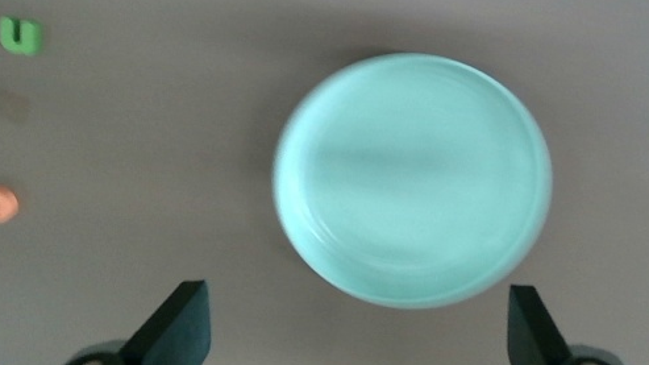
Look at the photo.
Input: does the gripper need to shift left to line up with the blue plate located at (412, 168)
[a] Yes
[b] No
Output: [b]
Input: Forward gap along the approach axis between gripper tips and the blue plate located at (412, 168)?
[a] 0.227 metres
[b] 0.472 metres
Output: [a]
